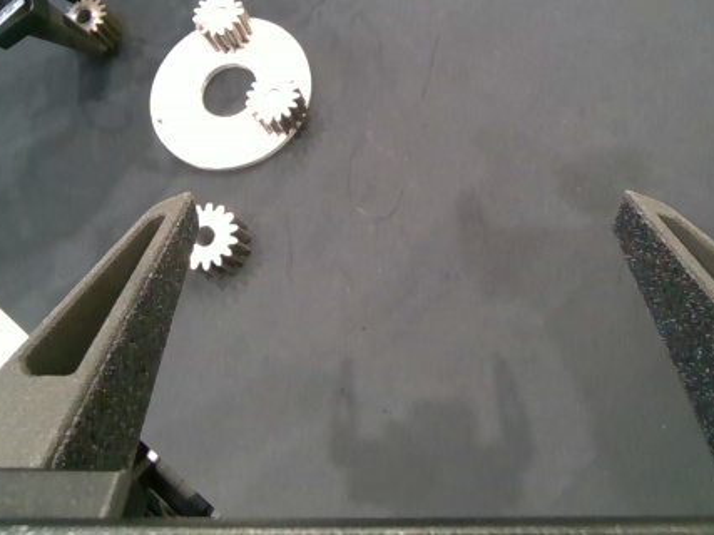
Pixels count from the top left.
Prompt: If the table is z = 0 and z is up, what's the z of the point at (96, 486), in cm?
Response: It's 33.1 centimeters up.

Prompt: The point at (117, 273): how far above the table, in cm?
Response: It's 30.3 centimeters up.

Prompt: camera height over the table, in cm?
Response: It's 39.3 centimeters up.

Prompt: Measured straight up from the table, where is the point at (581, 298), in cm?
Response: It's 0.0 centimeters up.

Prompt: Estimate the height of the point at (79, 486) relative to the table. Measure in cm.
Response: It's 33.1 centimeters up.

